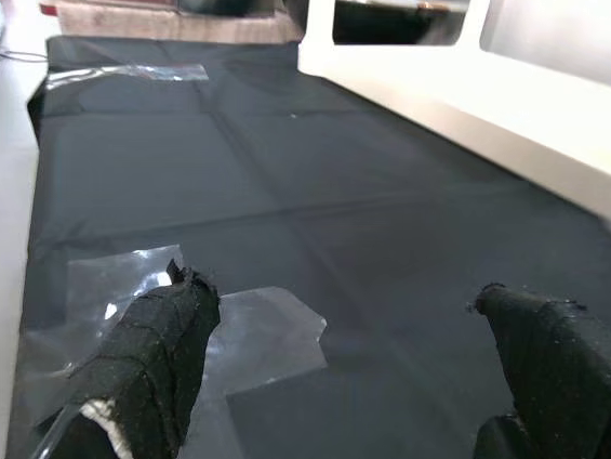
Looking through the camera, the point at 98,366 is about 6.7 centimetres away.
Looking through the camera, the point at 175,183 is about 27.8 centimetres away.
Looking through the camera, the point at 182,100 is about 42.0 centimetres away.
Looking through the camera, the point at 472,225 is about 27.4 centimetres away.
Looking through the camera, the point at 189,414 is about 8.5 centimetres away.
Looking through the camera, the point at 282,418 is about 14.7 centimetres away.
